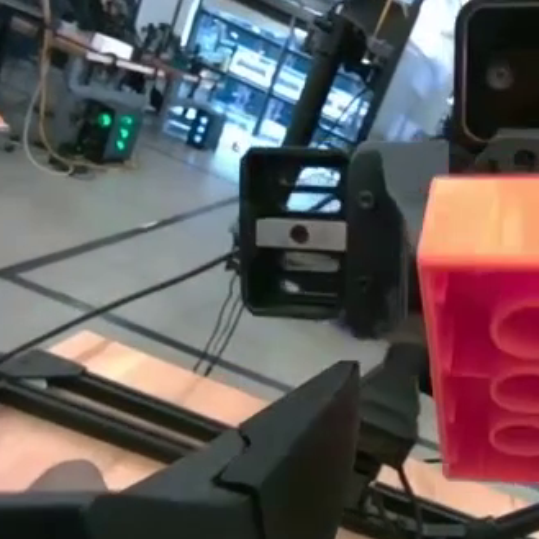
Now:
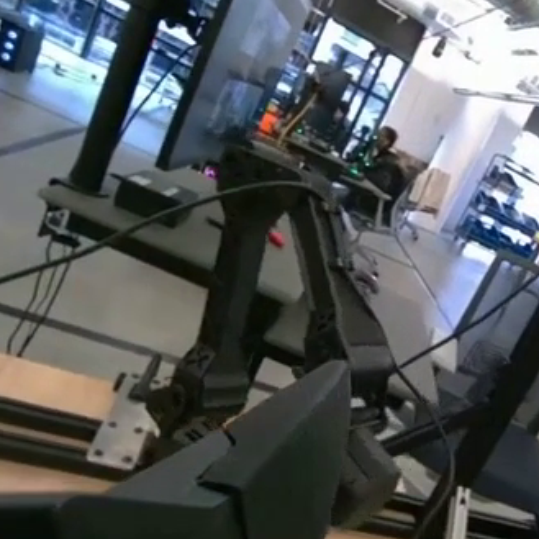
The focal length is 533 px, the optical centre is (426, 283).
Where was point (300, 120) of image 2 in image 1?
hidden
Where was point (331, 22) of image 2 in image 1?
hidden
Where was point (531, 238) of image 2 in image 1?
out of view
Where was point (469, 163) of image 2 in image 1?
out of view
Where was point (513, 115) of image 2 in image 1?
out of view
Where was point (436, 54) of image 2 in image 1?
out of view
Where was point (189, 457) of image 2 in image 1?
on the gripper
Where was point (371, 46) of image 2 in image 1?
hidden
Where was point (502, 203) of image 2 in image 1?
out of view
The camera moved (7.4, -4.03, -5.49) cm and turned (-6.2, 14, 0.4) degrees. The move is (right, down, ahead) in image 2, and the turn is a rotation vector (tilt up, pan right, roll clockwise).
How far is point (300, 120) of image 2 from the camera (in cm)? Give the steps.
In image 1: hidden, so can't triangulate
Estimated depth ≈ 324.6 cm
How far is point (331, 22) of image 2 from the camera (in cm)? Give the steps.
In image 1: hidden, so can't triangulate
Estimated depth ≈ 494.6 cm
